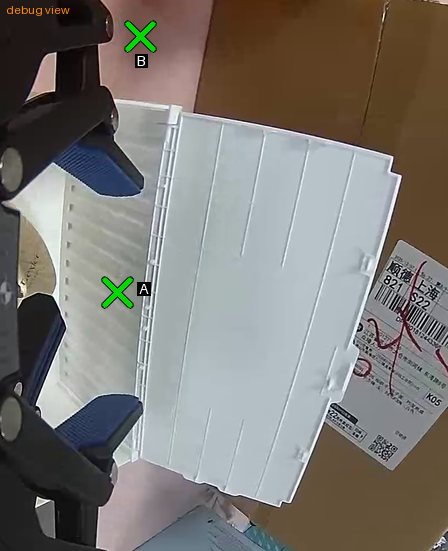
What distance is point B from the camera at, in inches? 9.9 inches
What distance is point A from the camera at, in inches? 9.1 inches
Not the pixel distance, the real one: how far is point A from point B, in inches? 6.8 inches
